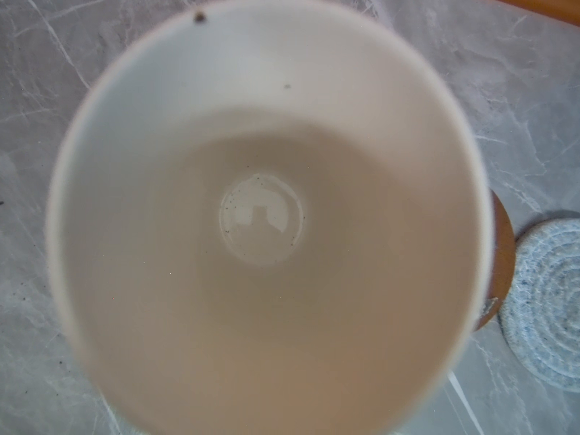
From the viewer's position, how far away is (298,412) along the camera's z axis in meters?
0.062

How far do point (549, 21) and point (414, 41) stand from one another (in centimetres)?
10.8

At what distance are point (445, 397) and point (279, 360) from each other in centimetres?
16.6

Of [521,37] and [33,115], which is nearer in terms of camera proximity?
[33,115]

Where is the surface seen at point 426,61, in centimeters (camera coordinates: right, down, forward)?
(9.9, -10.7, 19.0)

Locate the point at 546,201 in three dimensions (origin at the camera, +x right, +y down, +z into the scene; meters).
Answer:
(0.183, -0.011, 0.199)

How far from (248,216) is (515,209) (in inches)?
7.63

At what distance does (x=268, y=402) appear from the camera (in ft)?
0.211

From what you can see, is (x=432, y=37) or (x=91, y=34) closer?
(x=91, y=34)

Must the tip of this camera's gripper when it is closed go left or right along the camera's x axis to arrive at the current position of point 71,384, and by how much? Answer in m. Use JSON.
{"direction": "left", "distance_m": 0.128}

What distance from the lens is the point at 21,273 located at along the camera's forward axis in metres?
0.140

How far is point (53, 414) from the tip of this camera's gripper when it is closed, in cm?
16.1

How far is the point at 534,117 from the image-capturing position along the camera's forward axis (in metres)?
0.202

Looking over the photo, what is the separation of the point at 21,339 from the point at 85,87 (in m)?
0.161

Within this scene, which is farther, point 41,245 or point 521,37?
point 521,37

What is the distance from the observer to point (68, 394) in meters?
0.142

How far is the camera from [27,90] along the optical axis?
0.144 m

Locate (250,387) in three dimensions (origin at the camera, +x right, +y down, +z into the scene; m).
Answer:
(-0.012, 0.045, 0.069)

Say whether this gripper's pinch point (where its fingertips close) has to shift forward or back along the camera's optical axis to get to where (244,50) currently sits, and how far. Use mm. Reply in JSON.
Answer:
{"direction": "back", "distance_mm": 47}

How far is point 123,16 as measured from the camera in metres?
0.156

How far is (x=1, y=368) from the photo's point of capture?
13.6cm

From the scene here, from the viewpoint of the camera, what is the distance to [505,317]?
0.184 metres

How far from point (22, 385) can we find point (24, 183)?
0.122 m

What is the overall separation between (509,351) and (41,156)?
13.51 inches

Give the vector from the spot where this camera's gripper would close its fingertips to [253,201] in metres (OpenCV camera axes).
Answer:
(-0.010, -0.058, 0.045)
